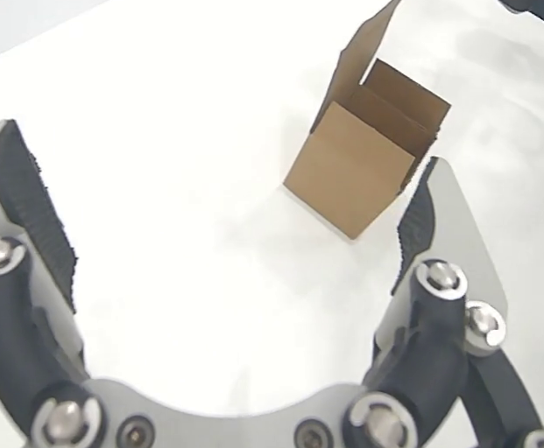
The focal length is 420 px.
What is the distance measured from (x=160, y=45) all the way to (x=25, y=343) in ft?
1.391

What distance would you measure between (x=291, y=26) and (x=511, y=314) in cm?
37.8

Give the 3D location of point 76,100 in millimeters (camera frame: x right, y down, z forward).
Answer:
(-189, -117, 375)

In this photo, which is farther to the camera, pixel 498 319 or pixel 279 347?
pixel 279 347

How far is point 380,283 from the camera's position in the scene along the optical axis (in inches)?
14.97

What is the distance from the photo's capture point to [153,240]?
0.343m

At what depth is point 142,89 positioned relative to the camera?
0.399 metres

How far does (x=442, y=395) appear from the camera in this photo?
0.079 metres

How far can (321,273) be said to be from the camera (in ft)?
1.213

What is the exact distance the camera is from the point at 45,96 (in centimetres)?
36.8

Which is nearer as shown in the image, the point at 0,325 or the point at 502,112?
the point at 0,325

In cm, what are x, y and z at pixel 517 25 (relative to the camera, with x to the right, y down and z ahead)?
(36.5, -29.0, 60.8)

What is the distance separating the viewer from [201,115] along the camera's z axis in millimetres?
405

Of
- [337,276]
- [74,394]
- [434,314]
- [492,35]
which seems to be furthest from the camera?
[492,35]

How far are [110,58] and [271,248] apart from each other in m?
0.258

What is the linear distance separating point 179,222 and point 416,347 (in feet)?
0.958

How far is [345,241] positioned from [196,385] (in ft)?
0.561

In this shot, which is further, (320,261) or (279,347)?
(320,261)

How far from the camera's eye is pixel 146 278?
0.329 meters

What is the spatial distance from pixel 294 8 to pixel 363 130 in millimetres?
289

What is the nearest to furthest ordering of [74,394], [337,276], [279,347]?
[74,394], [279,347], [337,276]

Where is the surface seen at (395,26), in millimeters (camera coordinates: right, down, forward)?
(167, -260, 540)

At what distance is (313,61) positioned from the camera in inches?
18.72
